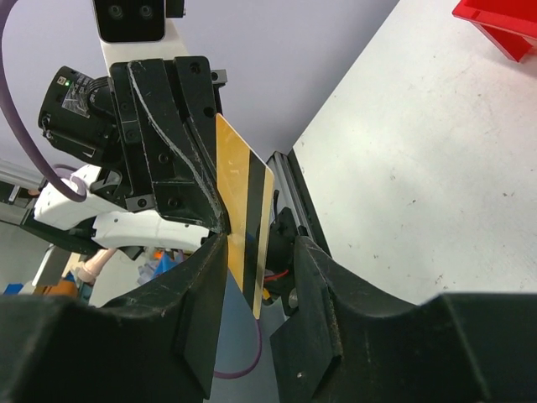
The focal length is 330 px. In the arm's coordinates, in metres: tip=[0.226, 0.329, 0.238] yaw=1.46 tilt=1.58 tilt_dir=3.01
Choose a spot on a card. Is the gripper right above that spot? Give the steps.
Card: at (244, 197)
Where the gripper would land: (260, 241)
Gap right in the picture: about 0.012 m (as if seen from straight overhead; perspective puts the point's pixel left of the landing spot)
Gap up in the picture: about 0.009 m
Picture right, in the arm's axes = (cos(yaw), sin(yaw)) = (cos(1.46), sin(1.46)) = (0.111, 0.994)
Picture up, in the arm's axes = (-sin(yaw), cos(yaw)) = (-0.994, 0.111)
Move = gap right * picture right + gap up * picture up = 0.012 * (0.111, 0.994) + 0.009 * (-0.994, 0.111) = (-0.008, 0.013) m
New position = tip + move = (0.226, 0.329) + (-0.008, 0.013) = (0.218, 0.342) m
Distance to move = sqrt((-0.008)^2 + 0.013^2) = 0.015 m
Lined up (within 0.02 m)? 0.015 < 0.02, so yes
